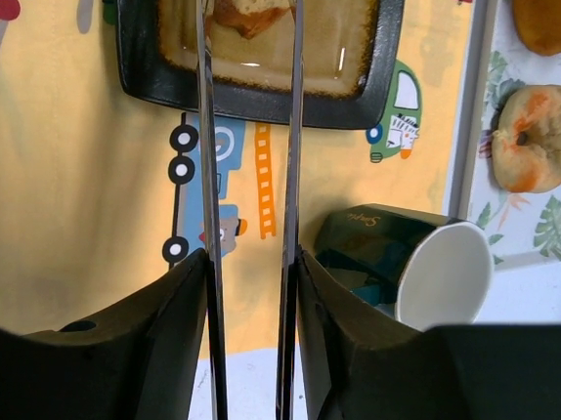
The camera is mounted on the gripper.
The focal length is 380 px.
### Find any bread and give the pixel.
(248, 0)

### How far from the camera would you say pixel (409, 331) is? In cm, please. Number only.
7.4

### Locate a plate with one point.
(248, 98)

